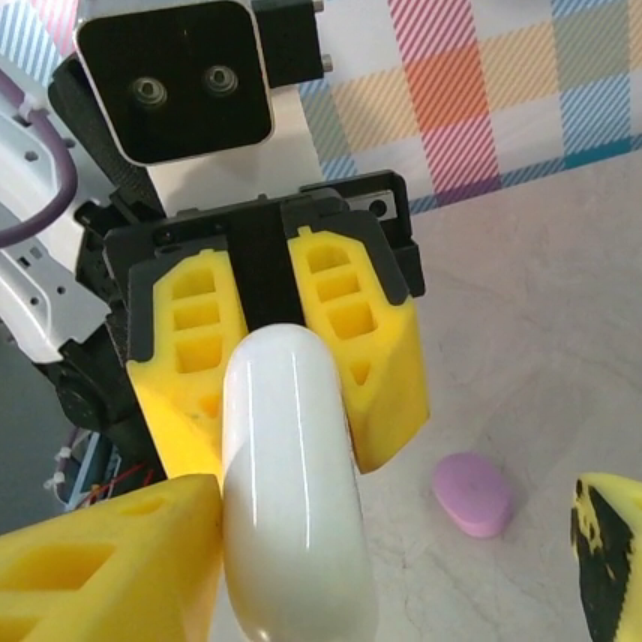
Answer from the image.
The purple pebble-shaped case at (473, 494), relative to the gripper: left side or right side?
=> Right!
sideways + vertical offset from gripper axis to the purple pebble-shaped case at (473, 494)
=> Right 5.3 cm, then down 22.2 cm.
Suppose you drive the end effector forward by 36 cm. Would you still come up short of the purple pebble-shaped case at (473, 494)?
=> No.
